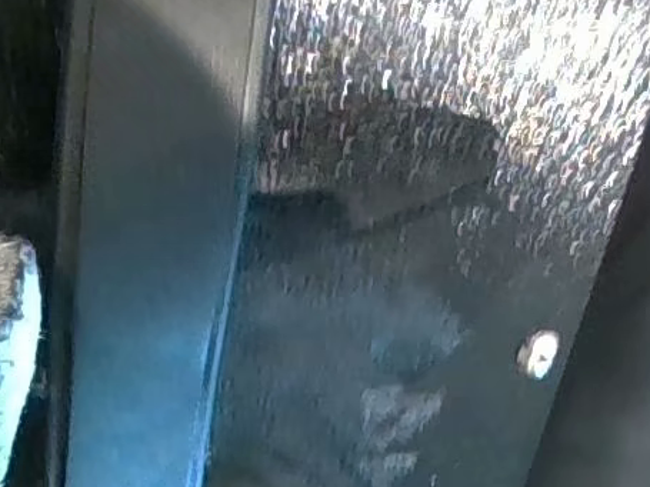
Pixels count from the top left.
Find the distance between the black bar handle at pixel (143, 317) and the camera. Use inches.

Around 4.9 inches

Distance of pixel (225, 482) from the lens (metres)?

Around 0.165 metres

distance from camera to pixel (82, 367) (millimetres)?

Around 125 millimetres

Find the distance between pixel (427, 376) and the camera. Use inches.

Around 6.7 inches

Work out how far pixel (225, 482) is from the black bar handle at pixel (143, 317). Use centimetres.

Around 5.3 centimetres

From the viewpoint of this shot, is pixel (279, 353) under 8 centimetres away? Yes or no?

No

